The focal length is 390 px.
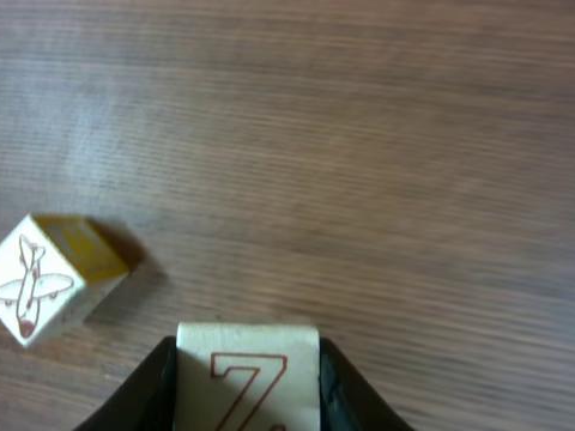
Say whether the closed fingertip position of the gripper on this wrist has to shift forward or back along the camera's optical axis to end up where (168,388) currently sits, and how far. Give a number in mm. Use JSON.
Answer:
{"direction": "back", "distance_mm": 19}

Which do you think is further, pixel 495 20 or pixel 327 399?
pixel 495 20

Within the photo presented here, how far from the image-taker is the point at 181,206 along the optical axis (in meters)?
0.139

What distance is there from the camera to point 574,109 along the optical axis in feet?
0.427

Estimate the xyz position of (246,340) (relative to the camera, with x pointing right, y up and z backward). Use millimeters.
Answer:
(-9, -27, -84)

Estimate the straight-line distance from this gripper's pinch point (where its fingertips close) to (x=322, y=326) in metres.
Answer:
0.047

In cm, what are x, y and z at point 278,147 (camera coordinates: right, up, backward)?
(-0.3, 2.4, -13.7)

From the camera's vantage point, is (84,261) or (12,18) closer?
(84,261)

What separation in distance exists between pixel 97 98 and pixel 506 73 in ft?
0.469

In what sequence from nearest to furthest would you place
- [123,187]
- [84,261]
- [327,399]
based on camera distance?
[327,399] → [84,261] → [123,187]

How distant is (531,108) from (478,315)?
0.225 ft

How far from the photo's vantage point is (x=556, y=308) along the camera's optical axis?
0.429ft

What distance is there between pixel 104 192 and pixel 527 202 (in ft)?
0.479

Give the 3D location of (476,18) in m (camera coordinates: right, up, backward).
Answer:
(0.061, 0.064, -0.132)

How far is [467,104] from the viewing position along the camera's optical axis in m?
0.133

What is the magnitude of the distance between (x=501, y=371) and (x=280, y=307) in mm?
74

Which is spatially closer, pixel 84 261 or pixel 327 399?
pixel 327 399

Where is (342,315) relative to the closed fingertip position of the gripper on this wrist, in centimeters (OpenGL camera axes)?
(2.8, 0.0, -4.1)

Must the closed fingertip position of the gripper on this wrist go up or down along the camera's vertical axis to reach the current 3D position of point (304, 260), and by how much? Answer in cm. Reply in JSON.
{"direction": "up", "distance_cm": 1.9}

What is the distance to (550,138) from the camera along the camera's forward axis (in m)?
0.131

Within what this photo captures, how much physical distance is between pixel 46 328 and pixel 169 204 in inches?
2.24

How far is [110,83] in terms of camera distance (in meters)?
0.141

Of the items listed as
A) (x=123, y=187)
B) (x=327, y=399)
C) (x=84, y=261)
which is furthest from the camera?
(x=123, y=187)

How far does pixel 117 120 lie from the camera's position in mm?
141

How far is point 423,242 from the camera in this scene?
0.438ft

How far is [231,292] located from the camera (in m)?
0.138
